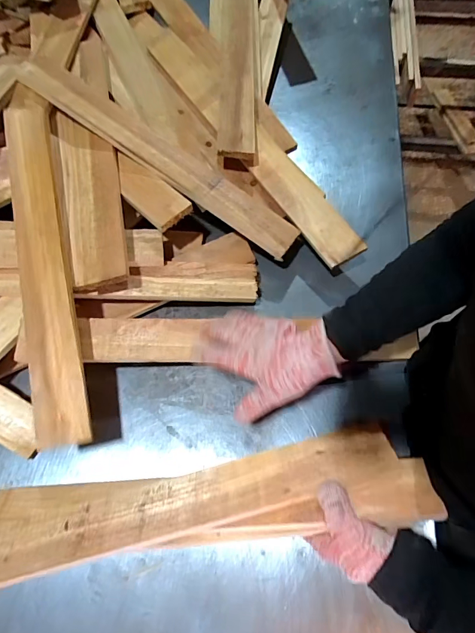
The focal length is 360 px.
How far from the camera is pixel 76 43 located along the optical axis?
24.88 inches

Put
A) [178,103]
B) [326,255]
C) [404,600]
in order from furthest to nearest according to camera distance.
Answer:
[178,103], [326,255], [404,600]

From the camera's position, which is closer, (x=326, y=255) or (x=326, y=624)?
(x=326, y=624)

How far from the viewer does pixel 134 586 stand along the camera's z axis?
1.451 ft

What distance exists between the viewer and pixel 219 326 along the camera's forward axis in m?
0.477

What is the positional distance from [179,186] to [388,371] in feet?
1.360

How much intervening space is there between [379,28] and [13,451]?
1197 mm

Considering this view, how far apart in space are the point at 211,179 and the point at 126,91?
0.806ft

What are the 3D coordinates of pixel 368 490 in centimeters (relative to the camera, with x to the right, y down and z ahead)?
(13.9, 18.5, 39.0)

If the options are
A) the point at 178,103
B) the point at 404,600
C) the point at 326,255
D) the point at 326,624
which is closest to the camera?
the point at 404,600

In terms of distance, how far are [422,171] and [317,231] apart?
1.328 m

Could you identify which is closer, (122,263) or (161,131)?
(122,263)

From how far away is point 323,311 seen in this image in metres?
0.573

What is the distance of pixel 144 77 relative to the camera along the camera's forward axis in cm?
65.0

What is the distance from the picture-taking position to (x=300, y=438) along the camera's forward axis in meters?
0.502

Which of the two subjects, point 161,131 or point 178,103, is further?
point 178,103

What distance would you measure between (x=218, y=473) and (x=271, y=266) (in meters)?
0.333

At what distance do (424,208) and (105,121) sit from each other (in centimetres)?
140.5

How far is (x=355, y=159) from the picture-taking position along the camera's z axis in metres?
0.693

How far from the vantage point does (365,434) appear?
0.423m

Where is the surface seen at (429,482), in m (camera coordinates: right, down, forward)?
(0.202, 0.175, 0.386)

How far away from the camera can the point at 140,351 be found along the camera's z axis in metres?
0.496

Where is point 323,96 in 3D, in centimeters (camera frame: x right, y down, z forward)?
(18.0, -46.3, 75.5)
